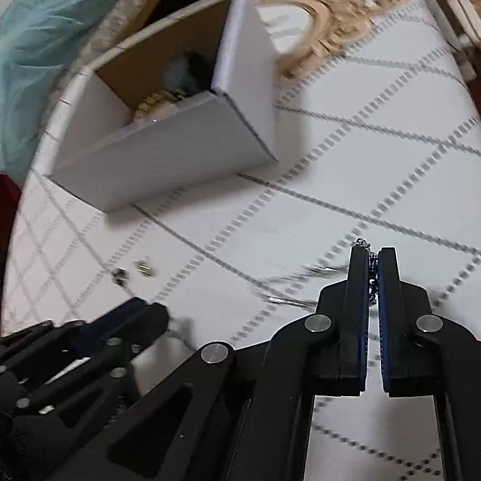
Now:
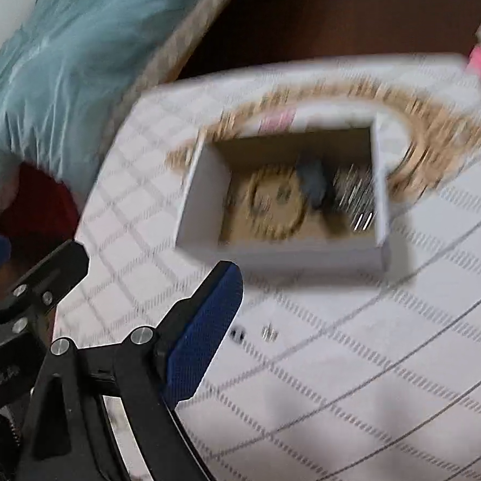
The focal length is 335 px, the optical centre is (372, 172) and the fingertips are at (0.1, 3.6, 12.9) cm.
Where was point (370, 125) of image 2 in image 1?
out of view
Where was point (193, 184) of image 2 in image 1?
[74, 117]
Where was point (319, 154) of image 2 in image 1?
[189, 51]
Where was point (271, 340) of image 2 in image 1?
[147, 275]
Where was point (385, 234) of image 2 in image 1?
[235, 87]
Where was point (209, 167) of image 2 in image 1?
[93, 99]
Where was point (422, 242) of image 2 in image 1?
[321, 119]
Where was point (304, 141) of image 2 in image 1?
[177, 41]
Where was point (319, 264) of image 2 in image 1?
[190, 165]
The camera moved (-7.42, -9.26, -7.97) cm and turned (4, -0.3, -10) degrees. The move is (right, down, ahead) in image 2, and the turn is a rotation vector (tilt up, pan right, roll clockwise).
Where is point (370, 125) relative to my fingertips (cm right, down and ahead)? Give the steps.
In image 1: out of view, so can't triangulate
Estimated depth ~ 30.3 cm
Right of the camera = (x - centre x) * depth / focal length = (370 - 372) * 30.3 / 335 = -0.2 cm
Down from the camera = (y - centre y) * depth / focal length = (125 - 172) * 30.3 / 335 = -4.3 cm
From the fingertips = (right, down, depth) - fingertips = (-0.2, -4.3, 30.3) - (0.1, 3.6, 12.9) = (-0.3, -7.9, 17.4) cm
Between the fingers? no
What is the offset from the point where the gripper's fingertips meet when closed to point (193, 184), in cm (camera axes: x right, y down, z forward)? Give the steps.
In image 1: (74, 117)
Lens distortion: too large to triangulate
Estimated depth ~ 28.0 cm
Right of the camera ~ -16.7 cm
Down from the camera ~ 1.2 cm
From the fingertips = (right, down, depth) - fingertips = (-16.7, 1.2, 28.0) - (0.1, 3.6, 12.9) = (-16.8, -2.4, 15.1) cm
Between the fingers? no
